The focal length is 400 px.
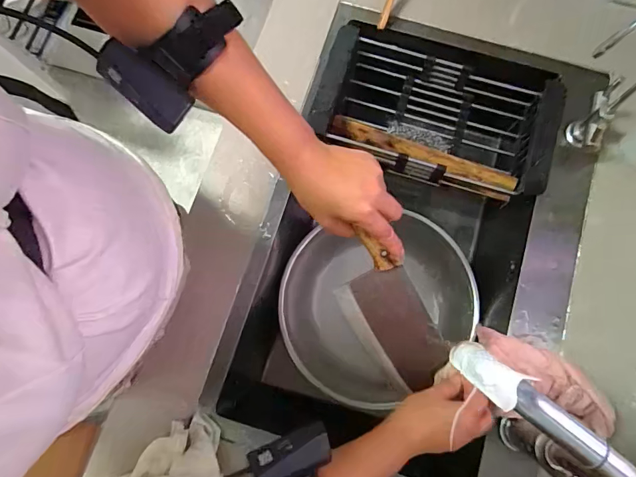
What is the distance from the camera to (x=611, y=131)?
1.874ft

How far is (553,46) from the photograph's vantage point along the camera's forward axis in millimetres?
676

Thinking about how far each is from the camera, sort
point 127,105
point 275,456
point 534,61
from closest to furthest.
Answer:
point 275,456 → point 534,61 → point 127,105

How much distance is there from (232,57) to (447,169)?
39.7 centimetres

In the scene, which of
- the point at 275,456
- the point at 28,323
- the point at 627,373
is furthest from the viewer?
the point at 627,373

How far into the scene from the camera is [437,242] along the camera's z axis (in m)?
0.67

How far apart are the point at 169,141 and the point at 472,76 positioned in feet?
3.55

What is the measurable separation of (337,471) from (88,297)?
0.878ft

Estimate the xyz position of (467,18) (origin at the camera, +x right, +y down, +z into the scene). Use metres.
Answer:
(0.282, -0.411, 0.731)

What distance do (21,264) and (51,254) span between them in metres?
0.04

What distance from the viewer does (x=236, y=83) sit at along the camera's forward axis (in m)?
0.34

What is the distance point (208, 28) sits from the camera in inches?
12.46

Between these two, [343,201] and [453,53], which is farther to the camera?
[453,53]

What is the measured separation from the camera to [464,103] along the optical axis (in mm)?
687

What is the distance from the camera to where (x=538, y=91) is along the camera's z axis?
625 mm

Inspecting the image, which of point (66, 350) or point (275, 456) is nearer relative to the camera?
point (66, 350)

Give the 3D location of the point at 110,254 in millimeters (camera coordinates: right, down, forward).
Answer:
(-166, 13, 334)

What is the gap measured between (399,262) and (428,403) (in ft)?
0.52

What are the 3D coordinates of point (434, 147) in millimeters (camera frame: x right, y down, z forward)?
(190, -146, 628)

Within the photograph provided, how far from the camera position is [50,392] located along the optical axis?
0.26 metres

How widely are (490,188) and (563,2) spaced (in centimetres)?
35.1

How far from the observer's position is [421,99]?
0.69m
